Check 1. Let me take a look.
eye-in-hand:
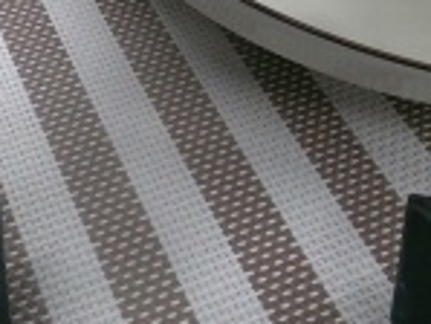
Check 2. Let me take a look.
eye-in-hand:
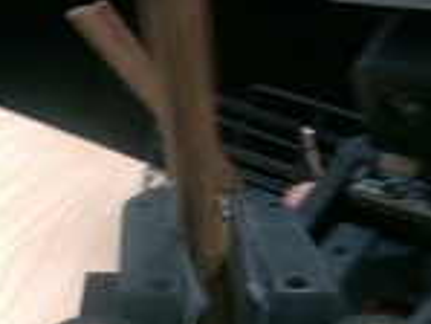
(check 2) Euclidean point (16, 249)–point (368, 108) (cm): 37.2
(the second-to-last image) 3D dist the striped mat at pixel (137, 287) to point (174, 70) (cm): 5.1
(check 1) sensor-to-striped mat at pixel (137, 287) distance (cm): 10.8
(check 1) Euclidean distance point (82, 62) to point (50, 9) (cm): 1.8
